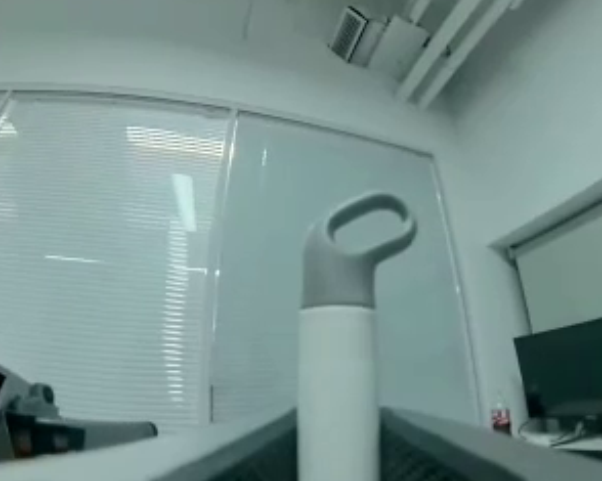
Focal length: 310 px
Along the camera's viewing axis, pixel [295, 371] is 1065 millimetres out.
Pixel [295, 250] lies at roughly 1268 millimetres from the camera.
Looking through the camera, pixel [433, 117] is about 1878 millimetres away.
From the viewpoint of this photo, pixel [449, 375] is 1188 millimetres away.
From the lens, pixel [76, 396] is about 875 millimetres away.
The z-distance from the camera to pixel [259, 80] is 1627 millimetres.
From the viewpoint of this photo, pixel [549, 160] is 1173 millimetres away.
